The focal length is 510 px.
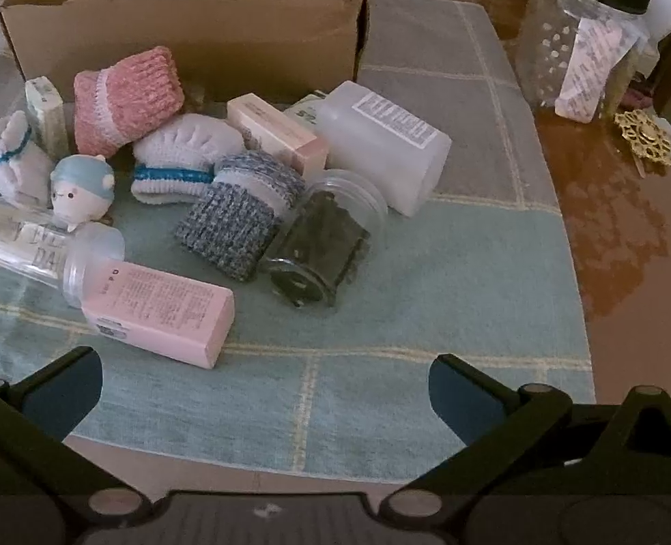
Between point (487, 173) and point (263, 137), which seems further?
point (487, 173)

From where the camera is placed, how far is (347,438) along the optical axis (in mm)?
266

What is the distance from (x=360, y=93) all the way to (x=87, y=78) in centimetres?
19.5

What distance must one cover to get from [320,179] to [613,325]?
9.05 inches

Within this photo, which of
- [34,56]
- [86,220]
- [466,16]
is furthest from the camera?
[466,16]

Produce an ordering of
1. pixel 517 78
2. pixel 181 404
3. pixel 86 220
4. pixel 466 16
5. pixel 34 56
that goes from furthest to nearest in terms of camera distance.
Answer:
1. pixel 466 16
2. pixel 517 78
3. pixel 34 56
4. pixel 86 220
5. pixel 181 404

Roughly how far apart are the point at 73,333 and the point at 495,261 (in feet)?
0.914

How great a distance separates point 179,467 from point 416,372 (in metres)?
0.142

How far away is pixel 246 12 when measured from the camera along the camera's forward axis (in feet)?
1.056

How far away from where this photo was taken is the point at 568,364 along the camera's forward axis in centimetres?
30.0

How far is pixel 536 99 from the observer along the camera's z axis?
42.8 cm

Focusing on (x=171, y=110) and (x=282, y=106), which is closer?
(x=171, y=110)

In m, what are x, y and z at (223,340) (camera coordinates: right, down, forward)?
(-0.061, 0.038, 0.275)

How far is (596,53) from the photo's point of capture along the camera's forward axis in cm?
38.7

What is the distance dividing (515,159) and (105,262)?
318 mm

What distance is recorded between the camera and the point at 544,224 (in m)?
0.359

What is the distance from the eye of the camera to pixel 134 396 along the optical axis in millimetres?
265

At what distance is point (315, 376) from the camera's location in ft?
0.925

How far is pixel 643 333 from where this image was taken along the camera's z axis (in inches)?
12.59

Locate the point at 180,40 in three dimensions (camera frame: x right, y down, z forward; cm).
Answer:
(-11.3, -17.3, 33.8)

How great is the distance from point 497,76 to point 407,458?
0.368 meters

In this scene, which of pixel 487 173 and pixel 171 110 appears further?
pixel 487 173

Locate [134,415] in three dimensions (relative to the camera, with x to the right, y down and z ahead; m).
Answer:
(-0.110, 0.081, 0.259)
